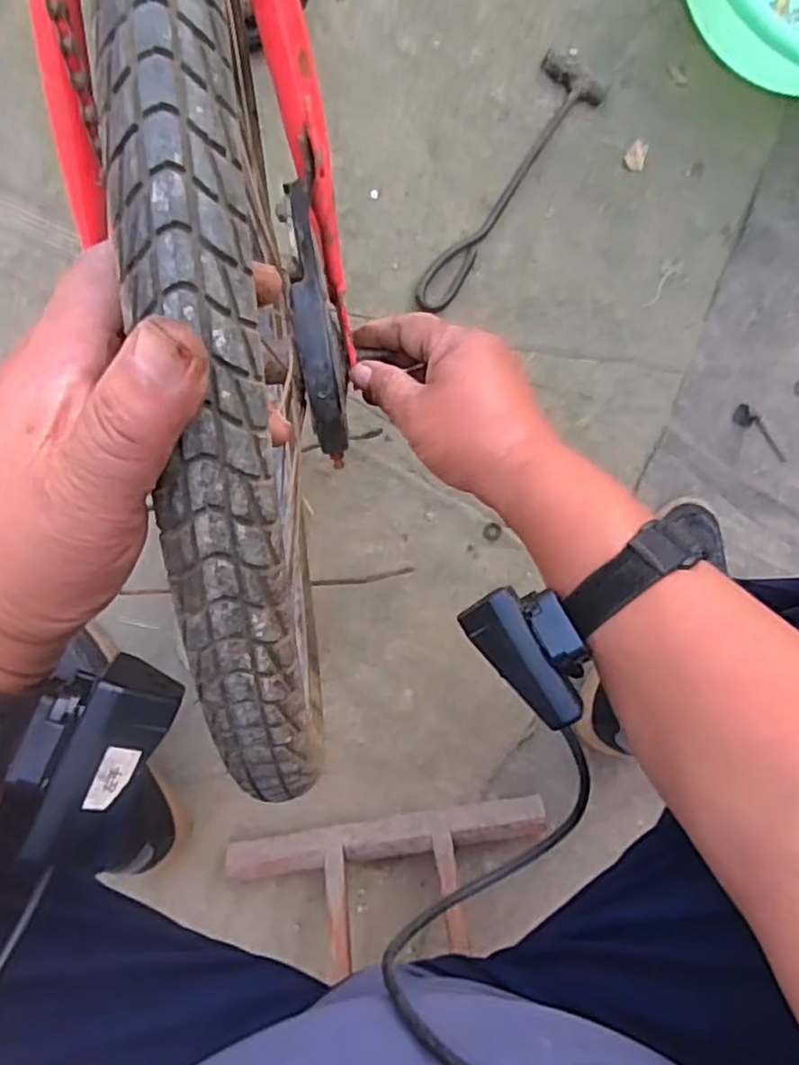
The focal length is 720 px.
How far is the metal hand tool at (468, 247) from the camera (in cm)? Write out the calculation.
Edge pixels: (577, 59), (435, 314)
Physical span across the line of sight ≈ 29.4 cm
Span in the image = √((577 - 435)² + (314 - 59)²) = 292 px
Distance = focal length × physical span / span in the image = 720 × 29.4 / 292 = 72.5 cm
